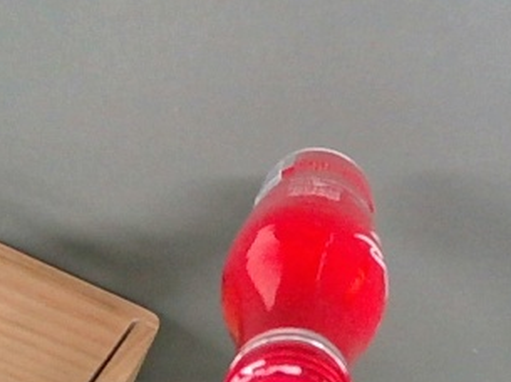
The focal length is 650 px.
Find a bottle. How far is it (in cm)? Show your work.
Location: (305, 283)
Edge pixels: (226, 317), (380, 321)
Apparent span = sqrt((380 - 226)^2 + (321 - 317)^2) = 154 px
Actual span: about 4.5 cm
Depth = focal length * actual span / apparent span = 650 * 4.5 / 154 = 19.0 cm
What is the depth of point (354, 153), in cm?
41.3
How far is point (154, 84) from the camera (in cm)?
40.1
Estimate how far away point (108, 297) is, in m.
0.429
